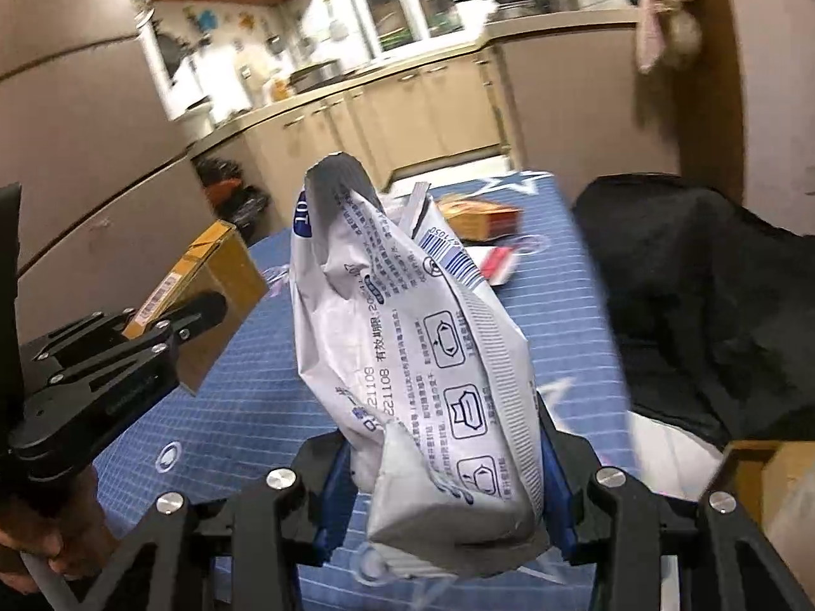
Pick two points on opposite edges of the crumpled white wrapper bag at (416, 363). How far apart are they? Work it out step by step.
Physical span ≈ 5.6 cm
Edge pixels: (313, 395), (522, 332)
Span in pixels = sqrt((522 - 313)^2 + (395 - 332)^2) = 218 px
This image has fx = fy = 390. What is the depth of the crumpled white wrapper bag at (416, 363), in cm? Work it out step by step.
Distance = focal length * physical span / span in pixels = 390 * 5.6 / 218 = 10.0 cm
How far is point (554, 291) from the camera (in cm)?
32.4
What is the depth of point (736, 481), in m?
0.372
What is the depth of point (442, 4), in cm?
230.3
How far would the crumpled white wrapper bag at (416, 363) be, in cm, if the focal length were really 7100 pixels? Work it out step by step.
Distance = focal length * physical span / span in pixels = 7100 * 5.6 / 218 = 182.4 cm
